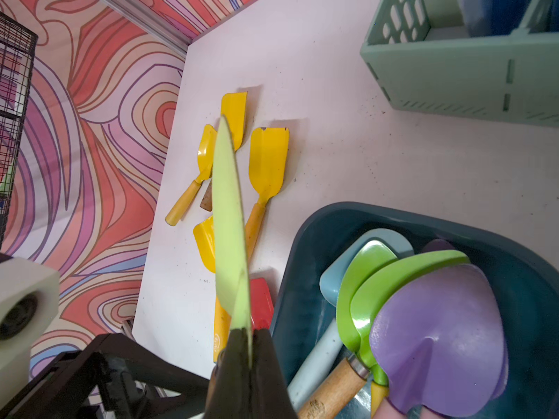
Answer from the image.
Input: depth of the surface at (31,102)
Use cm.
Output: 41.9 centimeters from the camera.
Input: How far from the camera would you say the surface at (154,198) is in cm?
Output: 62.4 centimeters.
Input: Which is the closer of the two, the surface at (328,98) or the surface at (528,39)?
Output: The surface at (528,39).
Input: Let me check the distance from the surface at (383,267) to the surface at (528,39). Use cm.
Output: roughly 14.7 centimeters
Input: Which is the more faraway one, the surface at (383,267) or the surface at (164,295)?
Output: That's the surface at (164,295).
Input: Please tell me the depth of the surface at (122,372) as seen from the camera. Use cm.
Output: Looks like 15.2 centimeters.
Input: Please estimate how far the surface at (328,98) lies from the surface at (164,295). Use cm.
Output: Approximately 46.8 centimeters.
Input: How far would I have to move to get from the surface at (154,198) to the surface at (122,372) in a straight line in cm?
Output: Roughly 54.7 centimeters in a straight line.
